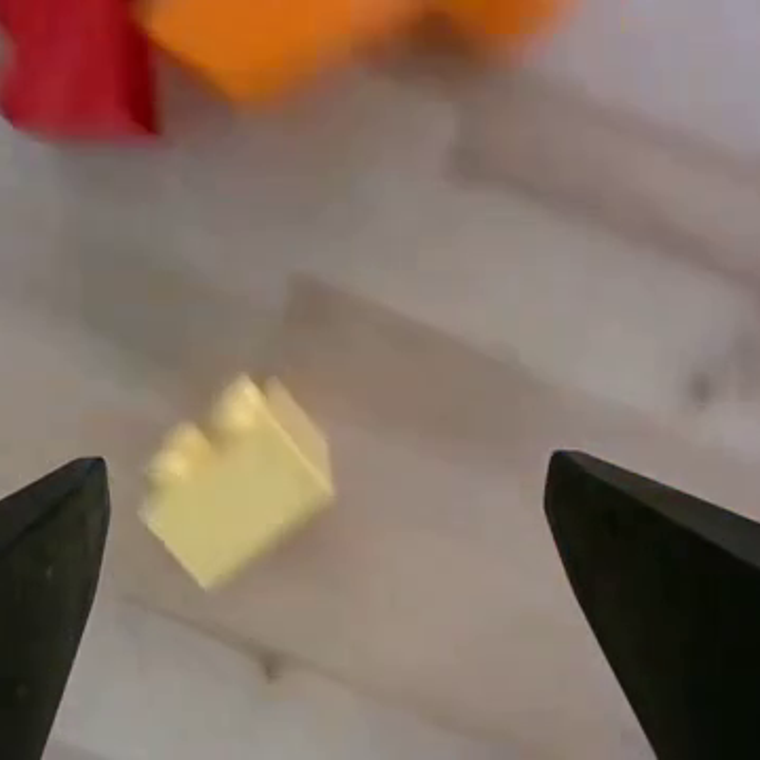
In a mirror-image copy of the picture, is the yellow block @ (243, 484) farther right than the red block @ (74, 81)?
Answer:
no
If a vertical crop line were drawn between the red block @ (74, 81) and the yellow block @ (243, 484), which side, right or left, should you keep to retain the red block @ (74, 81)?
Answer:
left
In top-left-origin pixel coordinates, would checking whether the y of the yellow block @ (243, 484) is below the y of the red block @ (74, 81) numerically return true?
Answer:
no
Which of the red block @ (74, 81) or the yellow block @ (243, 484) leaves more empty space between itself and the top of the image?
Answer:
the yellow block
